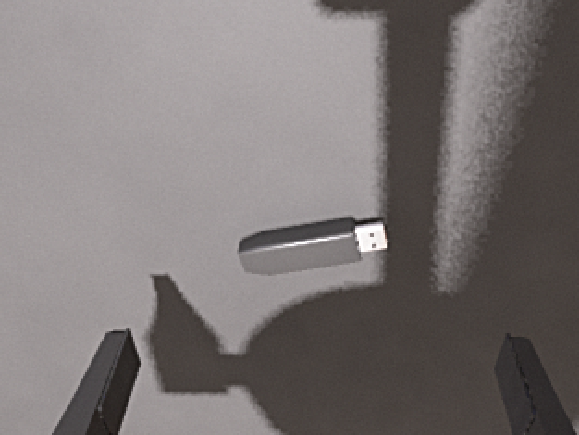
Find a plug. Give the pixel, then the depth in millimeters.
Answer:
[309,247], 129 millimeters

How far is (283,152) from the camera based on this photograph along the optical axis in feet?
0.39

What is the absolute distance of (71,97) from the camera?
0.11 metres

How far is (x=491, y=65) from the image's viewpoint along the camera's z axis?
0.10 meters

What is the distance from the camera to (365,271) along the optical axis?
0.470 feet
